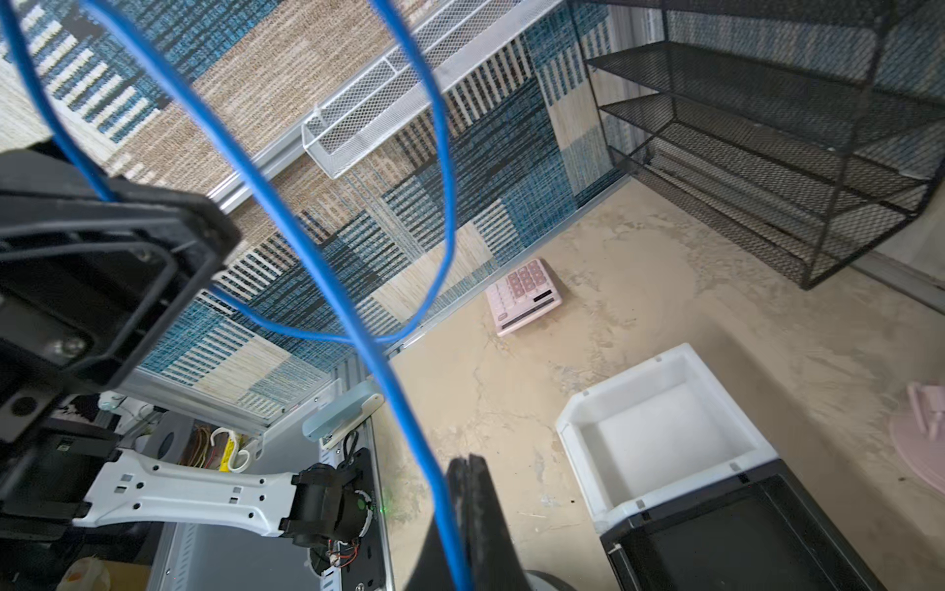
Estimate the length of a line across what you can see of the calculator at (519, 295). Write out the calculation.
True size ≈ 11.8 cm
Edge pixels: (491, 312), (550, 279)
Apparent size = √((550 − 491)² + (312 − 279)²) = 68 px
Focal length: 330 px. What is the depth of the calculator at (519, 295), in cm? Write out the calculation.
Distance from the camera = focal length × true size ÷ apparent size = 330 × 11.8 ÷ 68 = 57.3 cm
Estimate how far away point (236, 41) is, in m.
0.405
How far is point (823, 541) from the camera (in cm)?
26.5
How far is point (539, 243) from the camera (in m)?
0.748
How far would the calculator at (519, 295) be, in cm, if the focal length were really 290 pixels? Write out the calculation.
Distance from the camera = focal length × true size ÷ apparent size = 290 × 11.8 ÷ 68 = 50.3 cm
